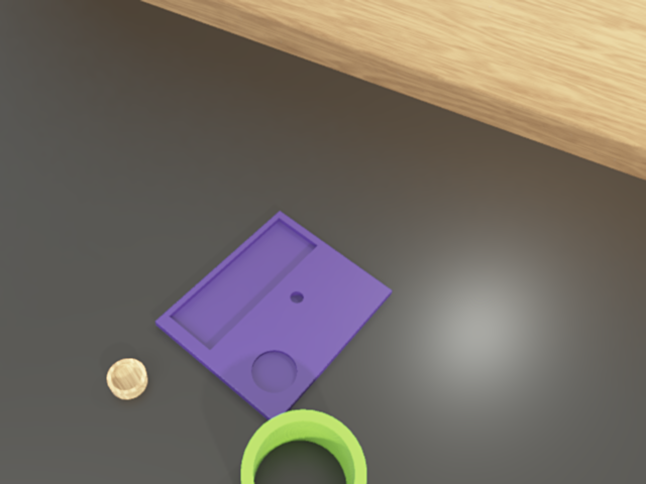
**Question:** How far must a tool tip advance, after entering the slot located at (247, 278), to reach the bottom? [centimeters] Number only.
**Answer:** 0.6

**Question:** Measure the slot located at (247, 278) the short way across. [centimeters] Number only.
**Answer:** 5.2

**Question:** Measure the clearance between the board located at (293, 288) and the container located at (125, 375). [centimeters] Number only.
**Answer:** 3.7

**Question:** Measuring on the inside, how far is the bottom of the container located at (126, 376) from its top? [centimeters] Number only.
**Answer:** 1.0

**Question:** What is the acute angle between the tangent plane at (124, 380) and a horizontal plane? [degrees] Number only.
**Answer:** 0

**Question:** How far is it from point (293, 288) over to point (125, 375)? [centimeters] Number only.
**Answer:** 16.9

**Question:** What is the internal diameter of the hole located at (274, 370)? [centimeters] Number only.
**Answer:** 4.0

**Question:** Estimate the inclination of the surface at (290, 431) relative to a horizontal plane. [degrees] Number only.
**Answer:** 90

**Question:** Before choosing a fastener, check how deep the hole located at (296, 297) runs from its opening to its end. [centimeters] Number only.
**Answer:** 0.6

